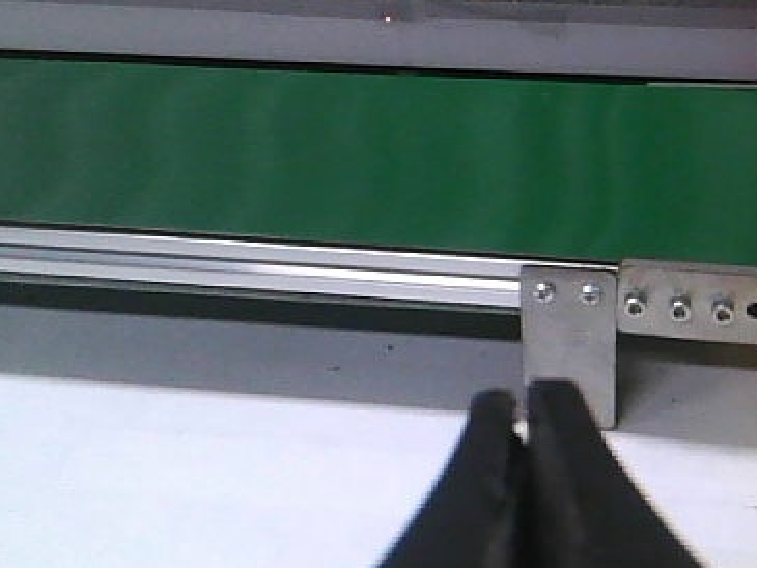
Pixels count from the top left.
Right now, the bare long green belt is 13.5 inches from the gripper tips.
